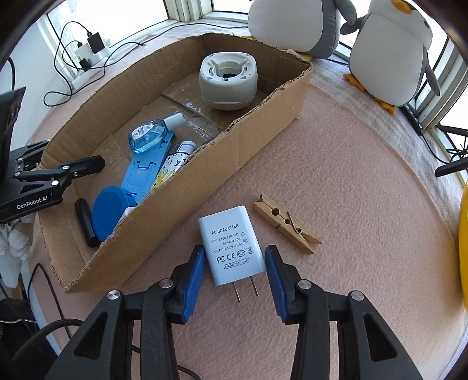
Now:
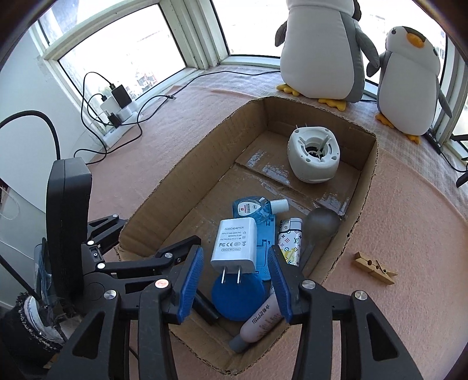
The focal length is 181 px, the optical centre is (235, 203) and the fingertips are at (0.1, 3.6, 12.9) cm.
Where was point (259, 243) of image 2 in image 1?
[145, 165]
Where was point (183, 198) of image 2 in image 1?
[102, 123]
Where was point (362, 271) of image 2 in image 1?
[266, 223]
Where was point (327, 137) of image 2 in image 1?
[245, 61]
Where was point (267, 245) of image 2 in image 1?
[152, 167]
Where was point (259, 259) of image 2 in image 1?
[139, 181]
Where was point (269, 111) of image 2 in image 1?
[208, 49]
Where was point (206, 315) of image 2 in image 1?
[86, 234]
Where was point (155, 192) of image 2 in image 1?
[75, 115]
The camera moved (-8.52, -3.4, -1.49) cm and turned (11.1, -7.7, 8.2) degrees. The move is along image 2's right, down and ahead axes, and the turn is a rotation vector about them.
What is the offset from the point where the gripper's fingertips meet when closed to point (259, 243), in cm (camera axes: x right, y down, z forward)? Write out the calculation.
Same point in image 1: (145, 165)
Lens distortion: too large to triangulate
Estimated depth ≈ 17.5 cm
Right of the camera ≈ 2.5 cm
Down from the camera ≈ 4.0 cm
Offset = (right, down, depth) − fingertips = (2.5, 4.0, 17.5) − (0.1, 3.6, 12.9) = (2.4, 0.4, 4.6) cm
Between the fingers? no
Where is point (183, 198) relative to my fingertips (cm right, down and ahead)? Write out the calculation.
Same point in image 1: (102, 123)
Lens distortion: too large to triangulate
Estimated depth ≈ 20.5 cm
Right of the camera = (x − centre x) × depth / focal length = (183 − 235) × 20.5 / 181 = -5.9 cm
Down from the camera = (y − centre y) × depth / focal length = (198 − 203) × 20.5 / 181 = -0.6 cm
Offset = (right, down, depth) − fingertips = (-5.9, -0.6, 20.5) − (0.1, 3.6, 12.9) = (-6.0, -4.2, 7.6) cm
Between the fingers? no
